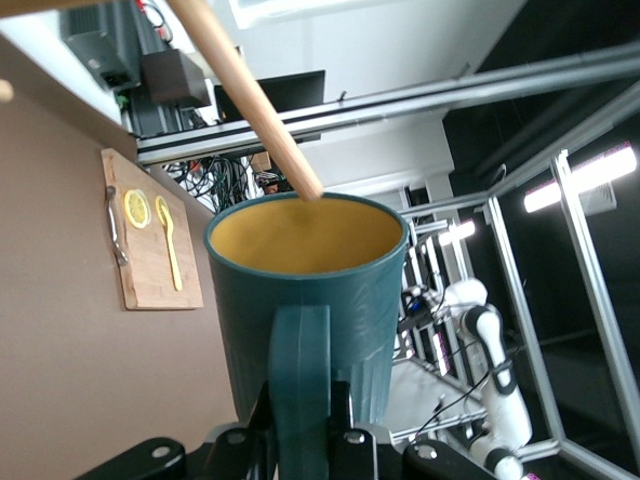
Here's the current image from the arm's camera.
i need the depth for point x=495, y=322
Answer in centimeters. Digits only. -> 115.9
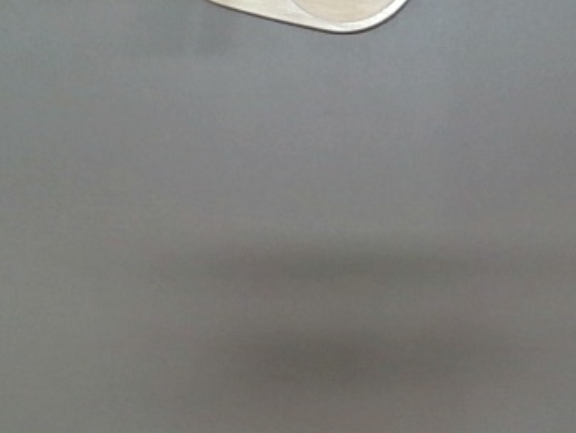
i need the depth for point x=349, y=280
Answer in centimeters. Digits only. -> 60.6
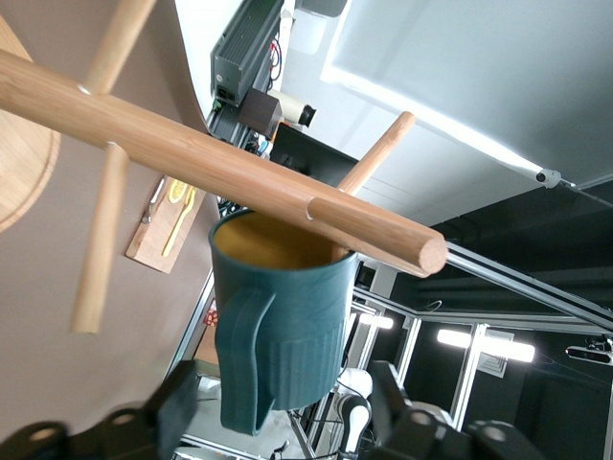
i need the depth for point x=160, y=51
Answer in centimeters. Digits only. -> 46.7
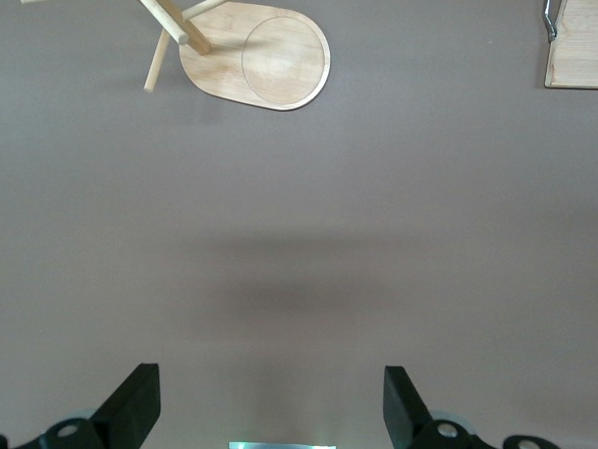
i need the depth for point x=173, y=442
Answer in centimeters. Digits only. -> 68.5
